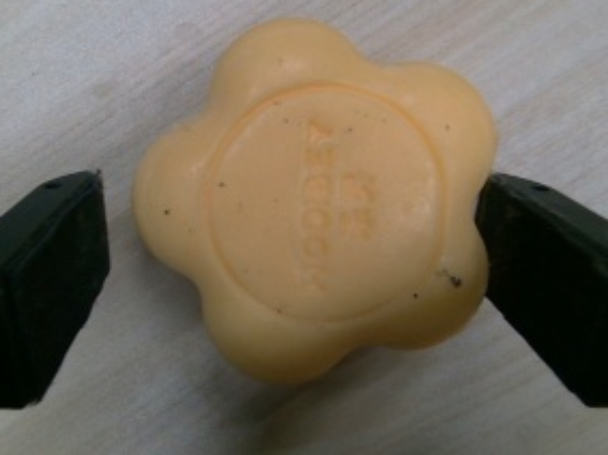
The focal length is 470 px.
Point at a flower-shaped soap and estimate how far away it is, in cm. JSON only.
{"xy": [306, 192], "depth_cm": 7.7}
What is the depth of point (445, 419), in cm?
11.2
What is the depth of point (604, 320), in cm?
6.5
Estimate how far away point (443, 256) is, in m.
0.08
